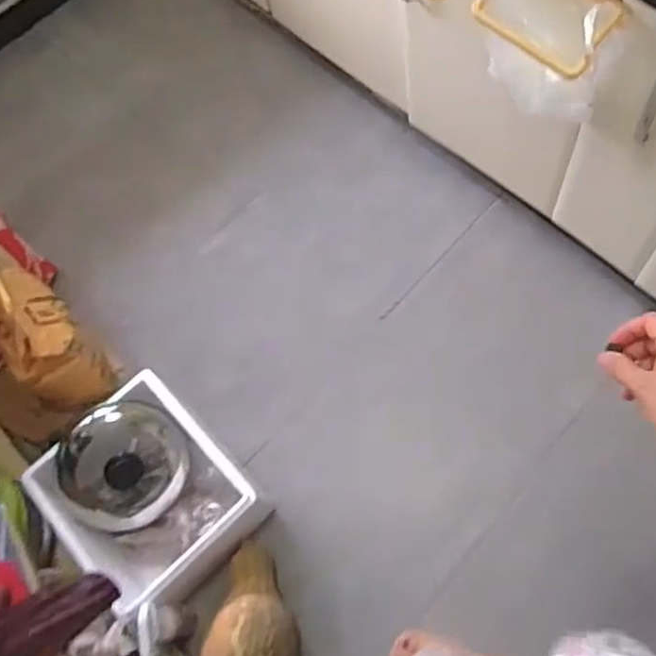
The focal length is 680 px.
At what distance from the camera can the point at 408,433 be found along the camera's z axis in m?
1.416

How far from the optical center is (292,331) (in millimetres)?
1496

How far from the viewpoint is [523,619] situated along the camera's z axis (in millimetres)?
1311

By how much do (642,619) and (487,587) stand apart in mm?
292

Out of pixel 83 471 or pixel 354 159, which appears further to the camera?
pixel 354 159

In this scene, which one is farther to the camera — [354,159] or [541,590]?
[354,159]

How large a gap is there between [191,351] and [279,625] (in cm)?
56.5

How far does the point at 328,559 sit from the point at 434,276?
62.5 centimetres

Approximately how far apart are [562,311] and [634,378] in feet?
3.046

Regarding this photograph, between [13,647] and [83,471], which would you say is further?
[83,471]

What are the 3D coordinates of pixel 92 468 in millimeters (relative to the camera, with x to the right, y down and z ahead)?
(-425, 253, 1328)

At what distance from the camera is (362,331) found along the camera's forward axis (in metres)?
1.484

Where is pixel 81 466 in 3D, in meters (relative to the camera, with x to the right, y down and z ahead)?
(-0.436, 0.244, 1.301)

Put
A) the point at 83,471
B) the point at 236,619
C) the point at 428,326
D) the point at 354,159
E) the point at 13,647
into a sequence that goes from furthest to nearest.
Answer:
the point at 354,159, the point at 428,326, the point at 83,471, the point at 236,619, the point at 13,647

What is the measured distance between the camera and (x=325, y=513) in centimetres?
138.1

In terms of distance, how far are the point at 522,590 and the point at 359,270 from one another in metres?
0.737

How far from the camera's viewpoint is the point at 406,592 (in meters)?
1.343

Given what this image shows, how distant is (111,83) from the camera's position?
1806 mm

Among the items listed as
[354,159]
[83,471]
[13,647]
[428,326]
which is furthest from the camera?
[354,159]

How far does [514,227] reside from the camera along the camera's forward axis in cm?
147.5

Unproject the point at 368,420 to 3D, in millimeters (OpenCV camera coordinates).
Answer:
(90, 189, 1433)

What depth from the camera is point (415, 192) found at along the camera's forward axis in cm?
161.9

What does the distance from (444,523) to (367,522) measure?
0.498ft
